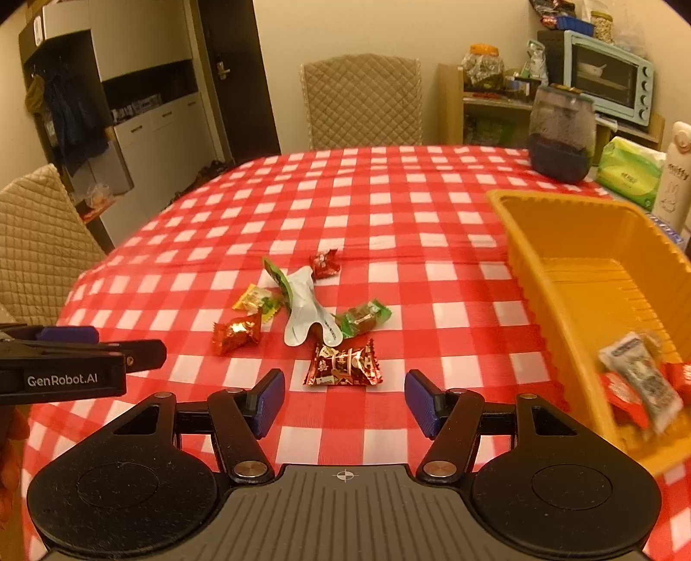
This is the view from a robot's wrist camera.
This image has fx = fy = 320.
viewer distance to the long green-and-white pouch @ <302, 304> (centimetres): 25.0
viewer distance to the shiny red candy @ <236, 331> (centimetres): 24.9
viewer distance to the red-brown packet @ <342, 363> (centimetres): 21.9
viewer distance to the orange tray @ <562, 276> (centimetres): 27.1
